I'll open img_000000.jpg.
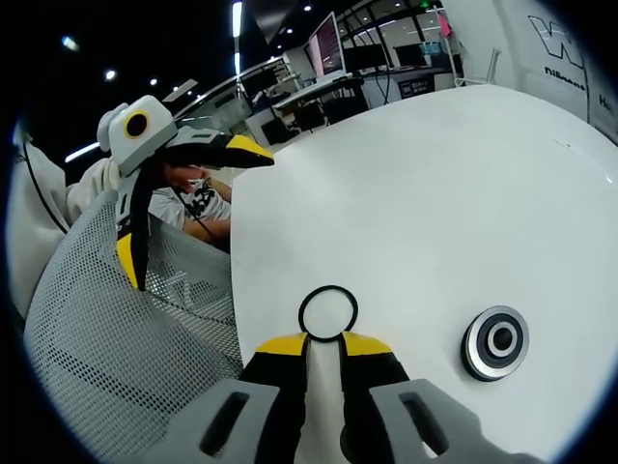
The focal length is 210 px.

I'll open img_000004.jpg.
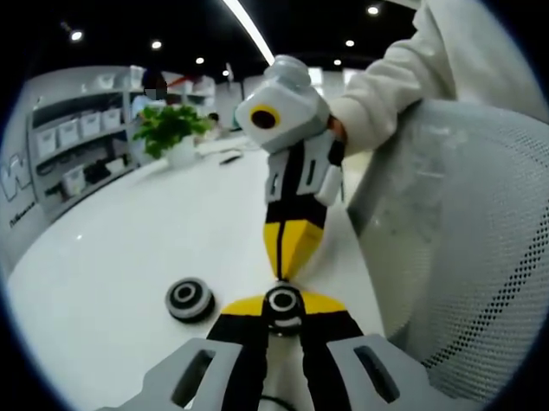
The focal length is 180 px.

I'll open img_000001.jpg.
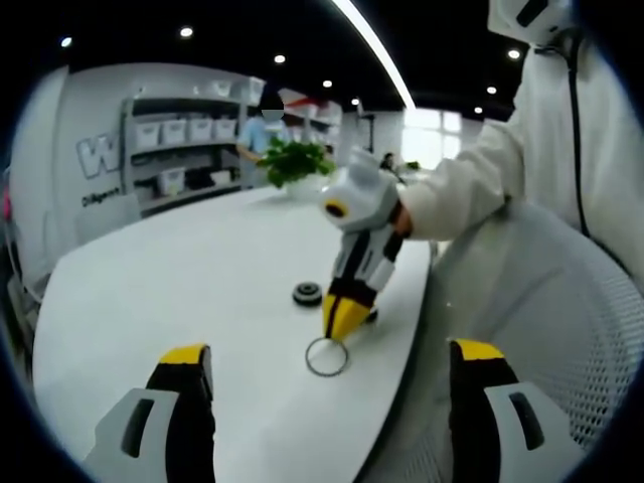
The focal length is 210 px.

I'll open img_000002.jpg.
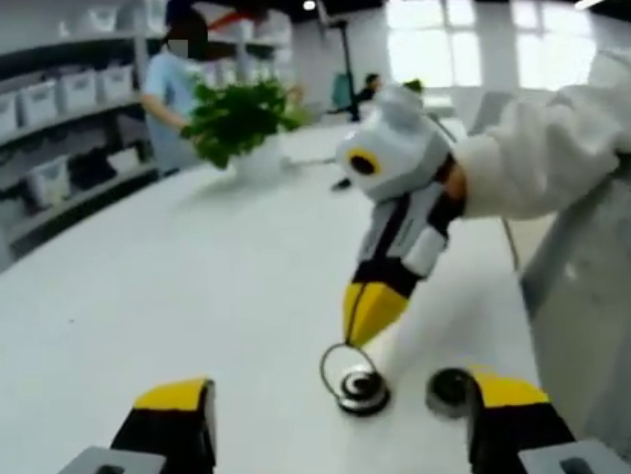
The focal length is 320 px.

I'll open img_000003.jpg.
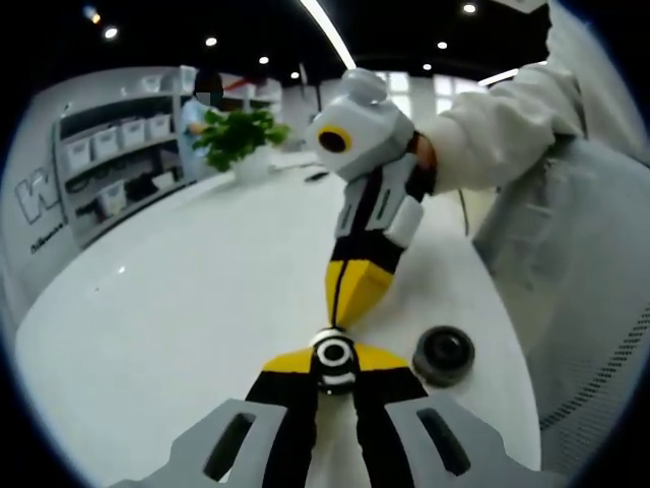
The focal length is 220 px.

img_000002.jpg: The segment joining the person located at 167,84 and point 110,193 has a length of 129.4 centimeters.
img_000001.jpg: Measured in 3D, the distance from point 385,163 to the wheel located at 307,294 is 479.7 centimeters.
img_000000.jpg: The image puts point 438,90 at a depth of 145.0 centimeters.
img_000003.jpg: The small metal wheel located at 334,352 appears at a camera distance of 12.5 centimeters.
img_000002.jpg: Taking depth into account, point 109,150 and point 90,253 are 229.3 centimeters apart.
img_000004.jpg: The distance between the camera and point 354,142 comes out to 20.4 centimeters.
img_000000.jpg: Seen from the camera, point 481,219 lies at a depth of 13.4 centimeters.
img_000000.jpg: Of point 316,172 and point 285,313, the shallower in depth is point 285,313.
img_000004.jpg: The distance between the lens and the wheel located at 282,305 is 11.7 centimeters.
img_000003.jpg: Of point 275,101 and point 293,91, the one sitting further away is point 293,91.
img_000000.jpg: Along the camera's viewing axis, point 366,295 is 13.7 centimeters out.
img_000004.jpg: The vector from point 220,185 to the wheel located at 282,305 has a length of 35.6 centimeters.
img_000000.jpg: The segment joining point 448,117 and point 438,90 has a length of 201.2 centimeters.
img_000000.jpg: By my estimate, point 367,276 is 14.7 centimeters from the camera.
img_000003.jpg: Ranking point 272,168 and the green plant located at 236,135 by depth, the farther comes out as point 272,168.
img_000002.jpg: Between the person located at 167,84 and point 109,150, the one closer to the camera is the person located at 167,84.
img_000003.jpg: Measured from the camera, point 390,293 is 19.0 centimeters away.
